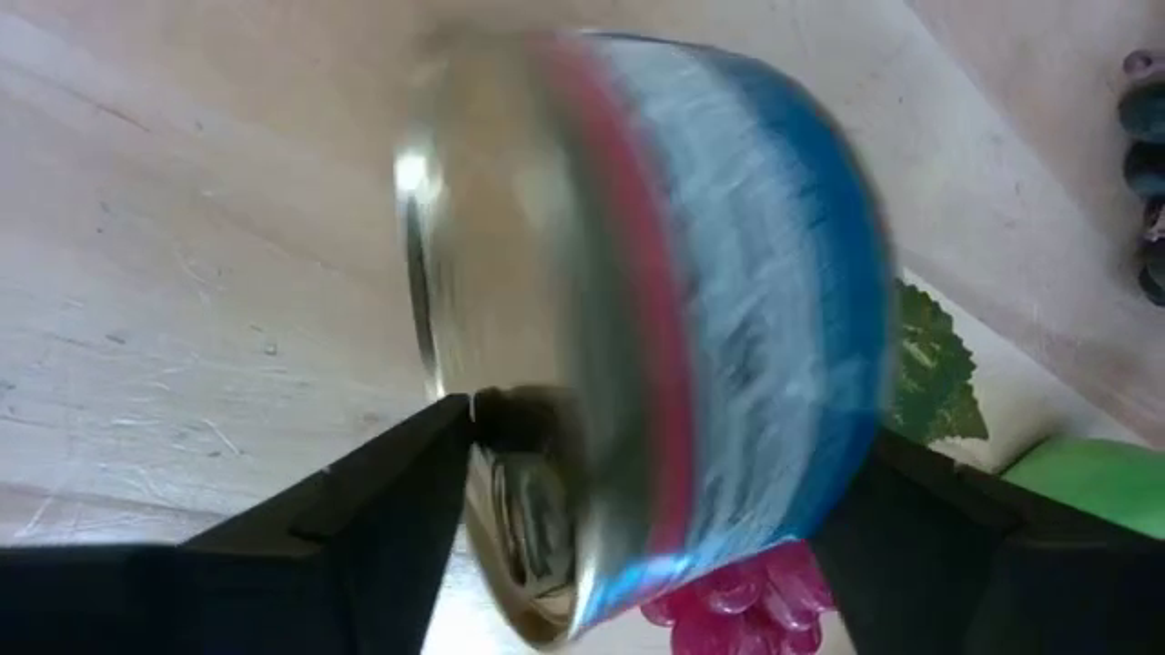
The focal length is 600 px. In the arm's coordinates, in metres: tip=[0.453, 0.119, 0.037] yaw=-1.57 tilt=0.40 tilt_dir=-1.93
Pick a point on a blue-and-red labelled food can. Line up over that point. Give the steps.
Blue-and-red labelled food can: at (652, 266)
Going straight down, the gripper lands at: (636, 423)
Error right in the image ~ -0.013 m (measured in the arm's xy plane; from this camera angle, the point appears right of the landing spot)
Error up in the image ~ 0.044 m
Image right, in the arm's axes = (cos(yaw), sin(yaw)) = (cos(-1.57), sin(-1.57)) = (0.001, -1.000)
Image up, in the arm's axes = (-sin(yaw), cos(yaw)) = (1.000, 0.001)
Move = error right * image right + error up * image up = -0.013 * (0.001, -1.000) + 0.044 * (1.000, 0.001) = (0.044, 0.013) m
New position = tip + move = (0.453, 0.119) + (0.044, 0.013) = (0.497, 0.132) m
Distance to move = sqrt(0.044**2 + 0.013**2) = 0.046 m
Lined up before the move (within 0.02 m)? 0.046 >= 0.02, so no
